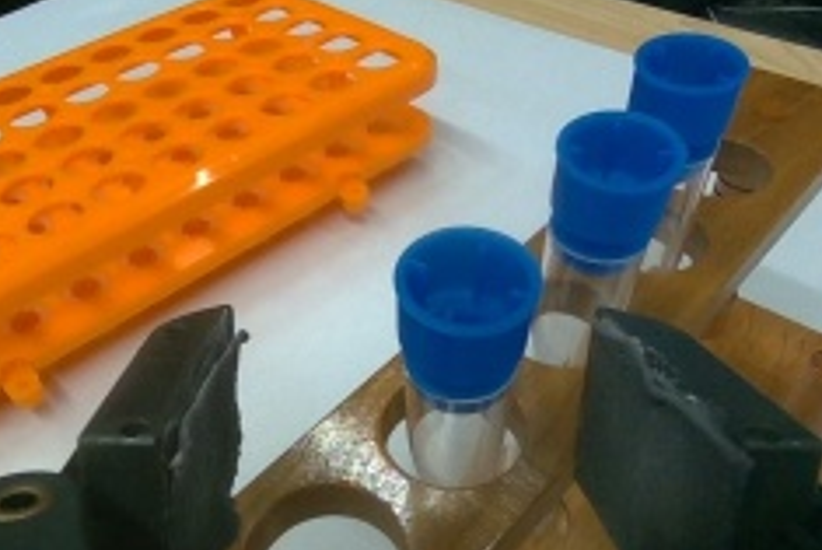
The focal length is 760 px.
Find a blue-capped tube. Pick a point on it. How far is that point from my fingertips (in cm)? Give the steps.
Where the fingertips would meet: at (394, 373), depth ≈ 11.2 cm
Blue-capped tube: at (466, 278), depth ≈ 7.7 cm
Ahead = object depth - fingertip depth = 7.7 - 11.2 = -3.5 cm
Right of the fingertips ≈ 0.5 cm
Down from the fingertips ≈ -1.2 cm
Total distance = √(ahead² + right² + down²) = √((-3.5)² + 0.5² + (-1.2)²) = 3.7 cm
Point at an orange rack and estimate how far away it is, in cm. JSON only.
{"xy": [12, 215], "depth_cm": 23.7}
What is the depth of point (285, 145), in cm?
25.7
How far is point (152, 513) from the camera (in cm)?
7.5
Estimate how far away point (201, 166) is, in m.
0.24
